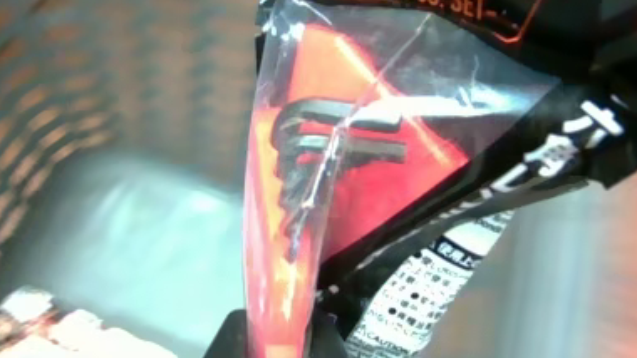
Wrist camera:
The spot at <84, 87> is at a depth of 33.0 cm.
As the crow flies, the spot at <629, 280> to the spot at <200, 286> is 37.0 cm.
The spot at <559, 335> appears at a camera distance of 46.5 cm.
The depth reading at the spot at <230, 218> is 41.6 cm.
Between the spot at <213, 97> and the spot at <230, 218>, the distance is 13.0 cm.
